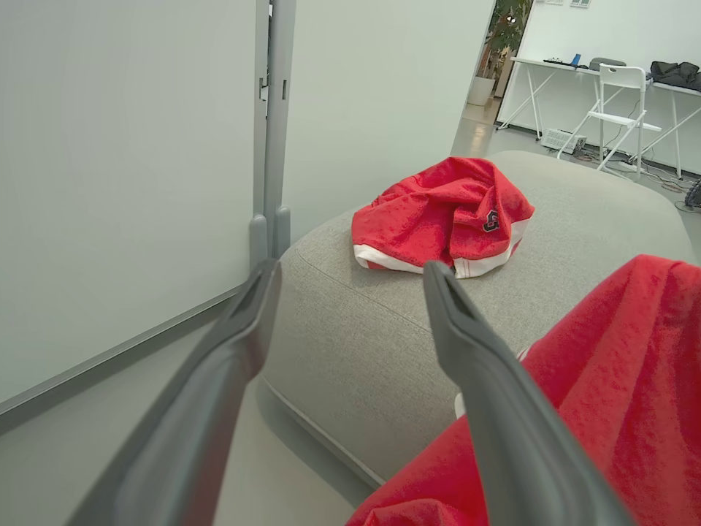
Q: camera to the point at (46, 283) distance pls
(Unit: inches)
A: 18.2 inches
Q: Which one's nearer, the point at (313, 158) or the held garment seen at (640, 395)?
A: the held garment seen at (640, 395)
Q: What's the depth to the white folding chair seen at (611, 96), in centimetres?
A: 267.5 centimetres
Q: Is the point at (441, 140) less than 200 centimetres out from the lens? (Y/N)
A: Y
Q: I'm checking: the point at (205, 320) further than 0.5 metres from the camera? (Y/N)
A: Y
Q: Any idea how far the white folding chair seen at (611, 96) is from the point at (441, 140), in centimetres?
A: 228.4 centimetres
